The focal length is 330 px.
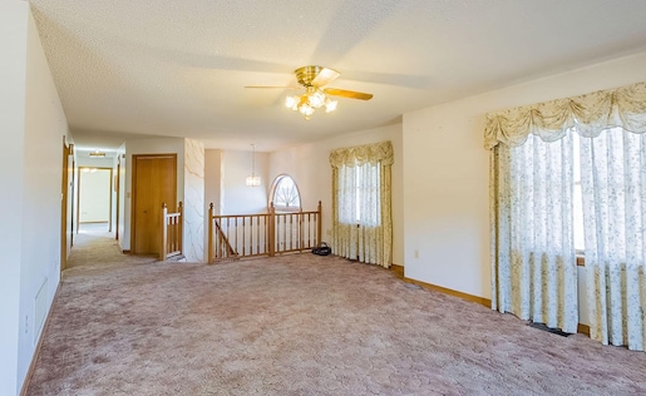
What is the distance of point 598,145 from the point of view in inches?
117

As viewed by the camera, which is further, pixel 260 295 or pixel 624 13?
pixel 260 295

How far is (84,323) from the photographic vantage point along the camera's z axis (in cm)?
313

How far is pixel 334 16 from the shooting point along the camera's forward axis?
2.05m

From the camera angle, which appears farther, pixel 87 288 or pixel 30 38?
pixel 87 288

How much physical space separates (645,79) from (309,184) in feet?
18.4

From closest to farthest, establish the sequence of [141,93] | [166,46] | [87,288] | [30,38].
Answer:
[30,38], [166,46], [141,93], [87,288]

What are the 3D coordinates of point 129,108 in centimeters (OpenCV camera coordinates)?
(-256, -119, 417)

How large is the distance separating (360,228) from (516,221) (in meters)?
2.85

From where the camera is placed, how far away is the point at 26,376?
2090mm

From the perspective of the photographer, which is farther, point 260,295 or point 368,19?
point 260,295

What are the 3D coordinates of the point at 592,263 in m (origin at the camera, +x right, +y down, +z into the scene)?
(2.33, 0.56, 3.01)

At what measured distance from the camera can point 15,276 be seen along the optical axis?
5.98 ft

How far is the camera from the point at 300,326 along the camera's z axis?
3.19 metres

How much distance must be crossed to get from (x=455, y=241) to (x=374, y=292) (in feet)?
3.90

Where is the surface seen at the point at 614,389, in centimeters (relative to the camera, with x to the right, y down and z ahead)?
(187, 122, 229)

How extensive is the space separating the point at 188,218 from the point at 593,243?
21.2ft

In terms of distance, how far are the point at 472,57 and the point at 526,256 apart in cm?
204

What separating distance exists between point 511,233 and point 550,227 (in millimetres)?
358

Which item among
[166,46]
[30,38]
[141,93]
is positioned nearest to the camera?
[30,38]

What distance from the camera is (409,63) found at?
284 cm

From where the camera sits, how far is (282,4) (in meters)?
1.89

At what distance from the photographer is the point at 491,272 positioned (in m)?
3.72
